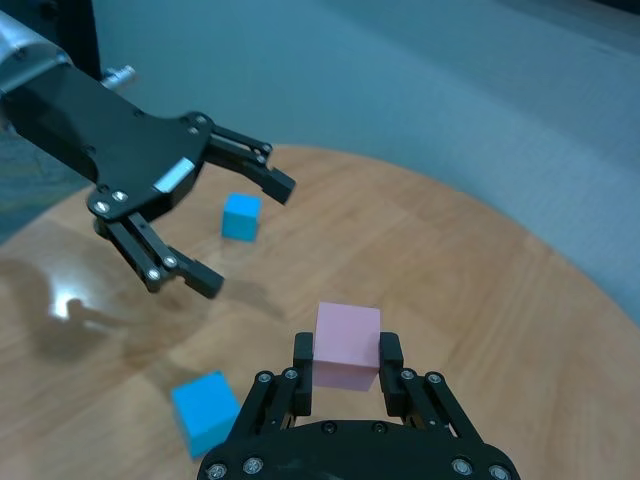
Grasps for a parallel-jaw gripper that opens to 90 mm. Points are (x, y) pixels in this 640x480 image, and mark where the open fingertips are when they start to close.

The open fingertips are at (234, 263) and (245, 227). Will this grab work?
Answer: No

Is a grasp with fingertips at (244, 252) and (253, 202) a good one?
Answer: Yes

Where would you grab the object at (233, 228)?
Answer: [[214, 219], [267, 229]]

